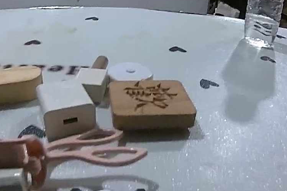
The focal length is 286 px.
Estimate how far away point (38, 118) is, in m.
0.27
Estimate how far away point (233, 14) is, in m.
1.04
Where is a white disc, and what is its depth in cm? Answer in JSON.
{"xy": [129, 71], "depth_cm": 31.8}
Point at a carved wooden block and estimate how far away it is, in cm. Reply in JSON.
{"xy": [150, 105], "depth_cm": 25.0}
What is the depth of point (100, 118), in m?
0.27
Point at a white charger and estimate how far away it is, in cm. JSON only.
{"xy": [66, 113], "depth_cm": 23.3}
